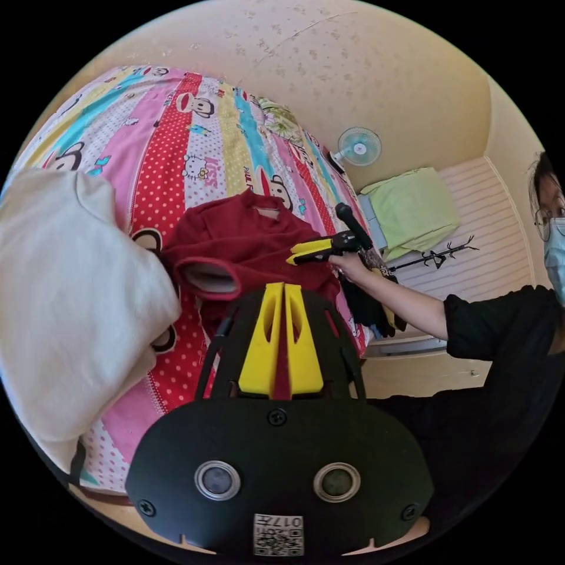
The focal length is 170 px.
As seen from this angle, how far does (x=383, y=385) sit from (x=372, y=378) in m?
0.196

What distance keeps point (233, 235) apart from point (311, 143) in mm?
1159

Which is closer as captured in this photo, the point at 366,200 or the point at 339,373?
the point at 339,373

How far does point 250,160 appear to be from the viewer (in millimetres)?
422

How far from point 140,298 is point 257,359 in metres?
0.106

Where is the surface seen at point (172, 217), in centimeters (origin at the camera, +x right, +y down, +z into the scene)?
(-19.7, -12.5, 23.9)

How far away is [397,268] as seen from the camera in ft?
6.632

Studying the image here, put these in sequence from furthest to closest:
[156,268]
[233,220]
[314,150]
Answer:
[314,150] → [233,220] → [156,268]

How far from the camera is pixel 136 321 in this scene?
0.094 m

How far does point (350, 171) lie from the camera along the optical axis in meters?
1.506

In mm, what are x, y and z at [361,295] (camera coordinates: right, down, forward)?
(291, 25, 589)

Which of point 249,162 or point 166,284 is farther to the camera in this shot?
point 249,162

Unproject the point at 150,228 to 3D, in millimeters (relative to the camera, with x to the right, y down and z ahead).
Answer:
(-218, -98, 209)

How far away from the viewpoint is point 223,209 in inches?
12.05

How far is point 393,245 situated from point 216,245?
215.7 centimetres

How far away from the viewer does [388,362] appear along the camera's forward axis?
59.48 inches

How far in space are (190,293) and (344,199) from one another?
3.595 feet

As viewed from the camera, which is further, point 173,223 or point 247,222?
point 247,222

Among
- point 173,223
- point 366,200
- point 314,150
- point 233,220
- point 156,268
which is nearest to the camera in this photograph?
point 156,268

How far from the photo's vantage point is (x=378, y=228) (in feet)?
6.021

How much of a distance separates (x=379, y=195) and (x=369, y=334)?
1.952 m

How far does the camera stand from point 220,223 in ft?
0.971

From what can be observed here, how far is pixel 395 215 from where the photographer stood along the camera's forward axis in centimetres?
169.2
